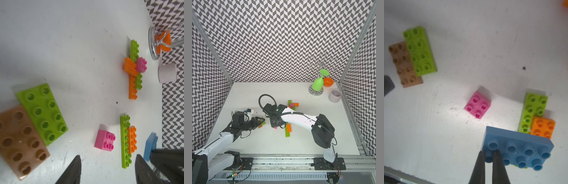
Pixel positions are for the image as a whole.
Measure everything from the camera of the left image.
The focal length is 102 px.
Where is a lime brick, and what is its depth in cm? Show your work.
Location: (43, 111)
Edge pixels: (30, 88), (59, 136)
Apparent size = √((59 - 30)² + (136 - 88)²) = 56 px
True size ≈ 6.4 cm
Depth = focal length · true size / apparent size = 102 · 6.4 / 56 = 11.7 cm
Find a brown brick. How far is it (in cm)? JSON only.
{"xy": [14, 140], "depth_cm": 9.6}
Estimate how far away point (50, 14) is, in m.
0.138
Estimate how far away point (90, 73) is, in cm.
19.3
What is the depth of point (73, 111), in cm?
16.0
